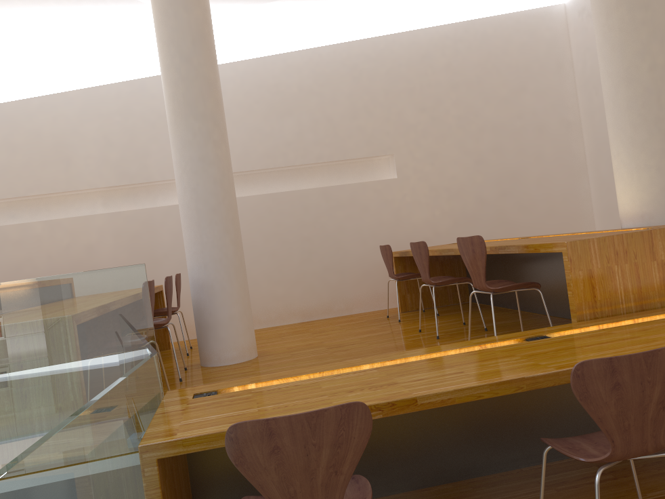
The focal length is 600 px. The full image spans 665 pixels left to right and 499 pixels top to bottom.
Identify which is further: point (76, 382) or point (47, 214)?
point (47, 214)

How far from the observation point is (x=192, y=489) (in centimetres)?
249

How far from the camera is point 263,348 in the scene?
4833 mm

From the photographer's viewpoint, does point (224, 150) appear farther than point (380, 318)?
No

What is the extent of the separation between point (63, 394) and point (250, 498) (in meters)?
1.06

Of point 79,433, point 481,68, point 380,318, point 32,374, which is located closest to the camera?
point 79,433

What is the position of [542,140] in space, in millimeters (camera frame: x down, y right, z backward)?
(-1223, 2365, -6777)

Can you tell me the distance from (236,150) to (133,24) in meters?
1.62

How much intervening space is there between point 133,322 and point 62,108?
14.0 feet

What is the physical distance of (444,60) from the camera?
21.7 feet

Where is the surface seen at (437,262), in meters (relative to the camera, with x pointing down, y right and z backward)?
(0.13, 1.05, -6.01)

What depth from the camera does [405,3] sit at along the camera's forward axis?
6476mm

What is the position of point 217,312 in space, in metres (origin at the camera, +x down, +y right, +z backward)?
(0.45, -0.83, -4.30)

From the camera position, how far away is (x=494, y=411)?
2.71 m

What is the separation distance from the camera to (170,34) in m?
4.30

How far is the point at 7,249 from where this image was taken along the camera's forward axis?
584 cm

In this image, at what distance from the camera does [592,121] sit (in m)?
6.66

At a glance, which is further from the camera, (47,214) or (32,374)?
(47,214)

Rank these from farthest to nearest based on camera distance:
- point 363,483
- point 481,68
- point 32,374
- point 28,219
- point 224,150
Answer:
point 481,68 > point 28,219 > point 224,150 > point 32,374 > point 363,483

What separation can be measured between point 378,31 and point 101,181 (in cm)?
336

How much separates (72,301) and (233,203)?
209 cm

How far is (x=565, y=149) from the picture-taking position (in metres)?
6.82

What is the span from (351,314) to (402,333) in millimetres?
1753
